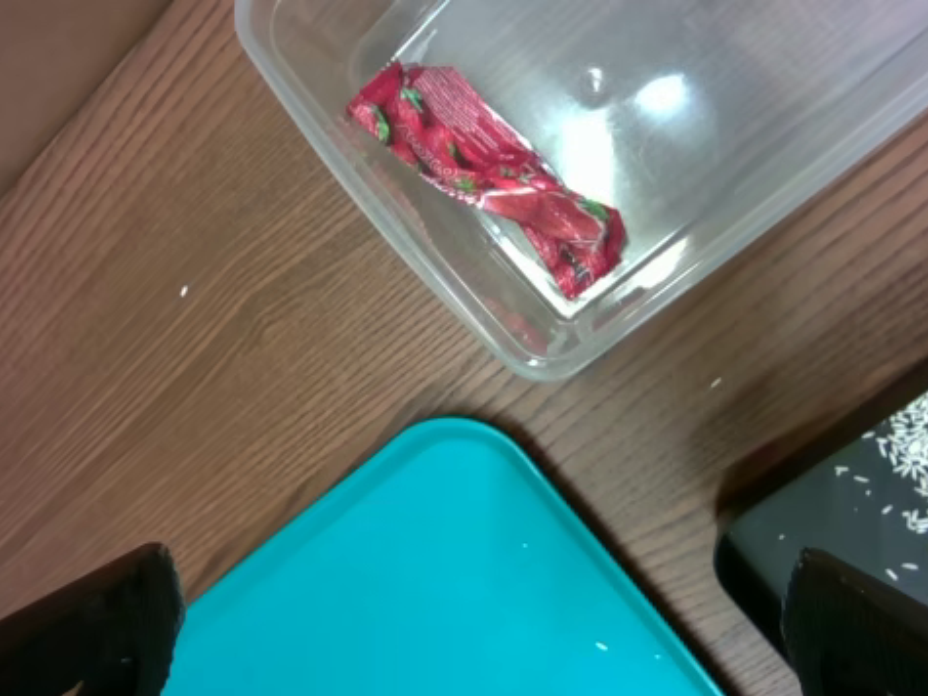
How much left-right adjustment before the fingers are lined up with the red snack wrapper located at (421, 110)? Give it in centimetres. Just the number. Positive means right. Answer: -2.7
Does reaching the teal tray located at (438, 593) mean moving the hand left or right? Answer: left
Distance the end effector must still advance to draw level with the red snack wrapper? Give it in centimetres. Just the number. Answer: 22.2
